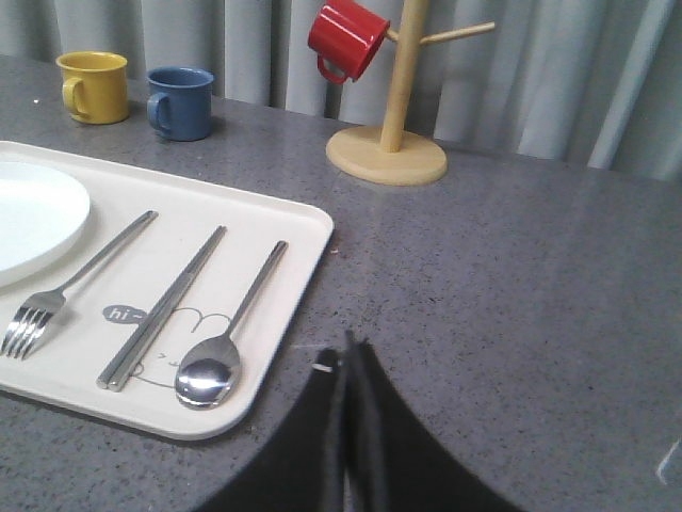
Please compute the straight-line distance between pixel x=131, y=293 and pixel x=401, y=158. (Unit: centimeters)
35.3 cm
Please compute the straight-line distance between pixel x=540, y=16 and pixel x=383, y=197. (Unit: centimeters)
30.2 cm
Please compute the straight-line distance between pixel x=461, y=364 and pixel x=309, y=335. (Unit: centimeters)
10.8 cm
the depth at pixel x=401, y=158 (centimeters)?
62.0 cm
